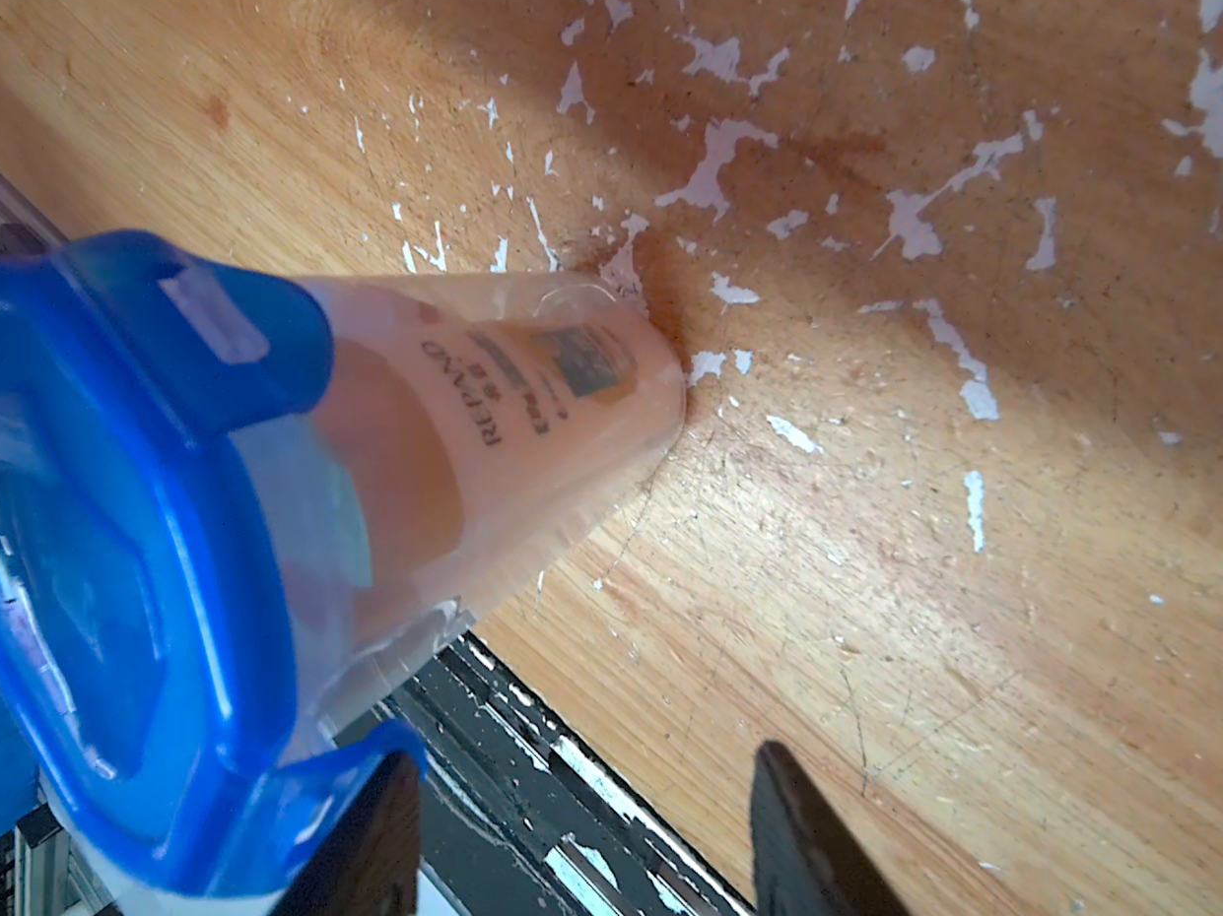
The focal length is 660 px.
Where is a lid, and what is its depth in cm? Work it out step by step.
Location: (118, 352)
Opposite edges: (96, 238), (240, 895)
Apparent span = √((240 − 96)² + (895 − 238)²) = 673 px
True span ≈ 8.4 cm
Distance from the camera = focal length × true span / apparent span = 660 × 8.4 / 673 = 8.2 cm
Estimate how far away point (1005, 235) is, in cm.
15.1
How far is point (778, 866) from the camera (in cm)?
8.4
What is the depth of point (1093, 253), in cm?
14.3
